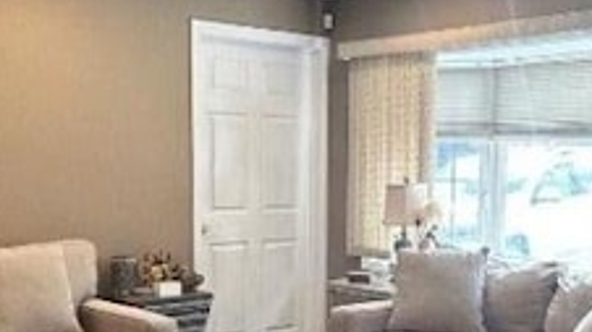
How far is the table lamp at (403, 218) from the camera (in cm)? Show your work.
Edges: (406, 179), (406, 249)
Real span ~ 38.4 cm
Span in the image = 249 - 179 = 70 px
Focal length ~ 940 px
Depth = focal length * real span / span in the image = 940 * 38.4 / 70 = 515.7 cm
